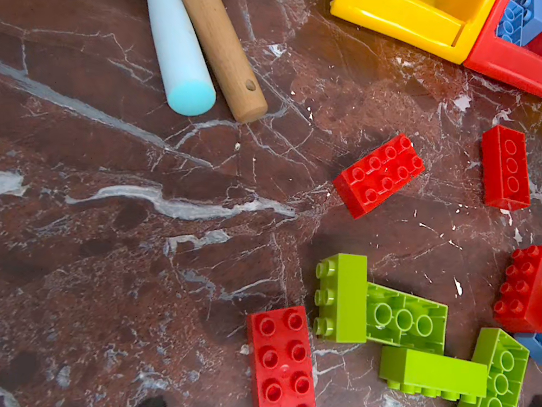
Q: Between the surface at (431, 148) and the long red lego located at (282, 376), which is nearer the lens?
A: the long red lego located at (282, 376)
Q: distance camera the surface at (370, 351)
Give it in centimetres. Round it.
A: 24 centimetres
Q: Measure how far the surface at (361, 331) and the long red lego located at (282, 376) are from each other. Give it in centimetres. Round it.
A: 5 centimetres
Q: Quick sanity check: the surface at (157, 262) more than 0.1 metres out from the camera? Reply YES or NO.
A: YES
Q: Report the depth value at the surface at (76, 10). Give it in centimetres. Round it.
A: 25 centimetres
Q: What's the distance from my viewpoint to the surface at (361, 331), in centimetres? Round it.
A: 21 centimetres
